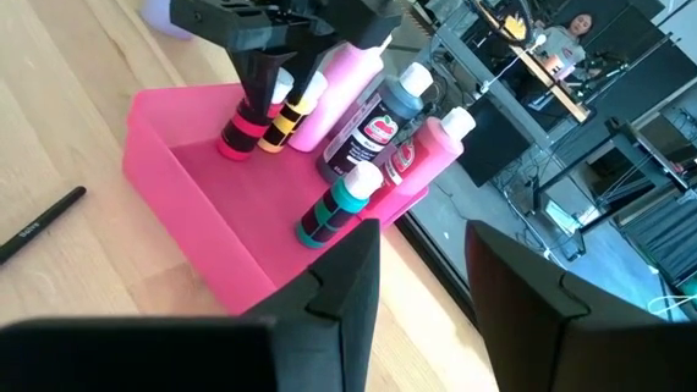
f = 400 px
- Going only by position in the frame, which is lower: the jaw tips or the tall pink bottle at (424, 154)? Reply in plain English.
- The jaw tips are lower in the frame.
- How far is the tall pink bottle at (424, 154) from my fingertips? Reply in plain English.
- Distance from the claw tips to the tall pink bottle at (424, 154) is estimated at 29.0 cm.
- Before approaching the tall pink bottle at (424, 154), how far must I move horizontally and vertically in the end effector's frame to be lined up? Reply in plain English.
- The alignment correction needed for the tall pink bottle at (424, 154) in the tool frame is 2.4 cm right and 7.0 cm down.
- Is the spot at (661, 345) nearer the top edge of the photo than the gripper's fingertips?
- No.
